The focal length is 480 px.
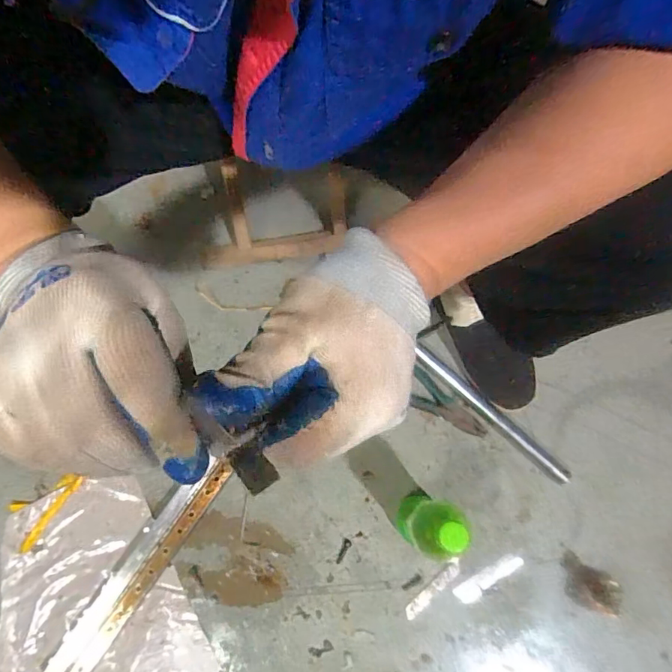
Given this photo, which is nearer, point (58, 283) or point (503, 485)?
point (58, 283)

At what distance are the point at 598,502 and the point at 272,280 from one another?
595 millimetres

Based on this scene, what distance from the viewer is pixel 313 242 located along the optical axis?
792mm

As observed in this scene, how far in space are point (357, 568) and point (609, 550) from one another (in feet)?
1.17

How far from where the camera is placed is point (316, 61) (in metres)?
0.30

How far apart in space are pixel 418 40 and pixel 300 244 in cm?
53.6

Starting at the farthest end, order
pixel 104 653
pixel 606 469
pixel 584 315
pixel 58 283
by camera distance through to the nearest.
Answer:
pixel 606 469
pixel 104 653
pixel 584 315
pixel 58 283

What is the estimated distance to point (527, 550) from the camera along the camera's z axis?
701mm

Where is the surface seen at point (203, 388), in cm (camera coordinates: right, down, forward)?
(-5.4, 2.1, 19.3)

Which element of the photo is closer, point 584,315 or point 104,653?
point 584,315

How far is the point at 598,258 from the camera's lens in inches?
16.95

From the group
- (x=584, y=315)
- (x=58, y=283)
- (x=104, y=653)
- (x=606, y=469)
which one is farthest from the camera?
(x=606, y=469)

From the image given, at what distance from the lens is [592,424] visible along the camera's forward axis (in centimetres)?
73.5

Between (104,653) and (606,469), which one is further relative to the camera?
(606,469)

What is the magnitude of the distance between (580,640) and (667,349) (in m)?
0.45

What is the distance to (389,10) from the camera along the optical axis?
0.26 metres

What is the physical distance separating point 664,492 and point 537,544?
8.11 inches

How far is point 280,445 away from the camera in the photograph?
21.4 centimetres

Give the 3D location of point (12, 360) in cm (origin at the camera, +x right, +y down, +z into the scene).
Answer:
(-13.2, 1.0, 18.9)

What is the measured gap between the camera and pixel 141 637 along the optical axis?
0.65m

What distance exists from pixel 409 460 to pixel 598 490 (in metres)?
0.27

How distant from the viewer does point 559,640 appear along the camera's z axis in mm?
669

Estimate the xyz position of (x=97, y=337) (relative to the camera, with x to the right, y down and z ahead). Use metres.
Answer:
(-0.095, 0.001, 0.187)
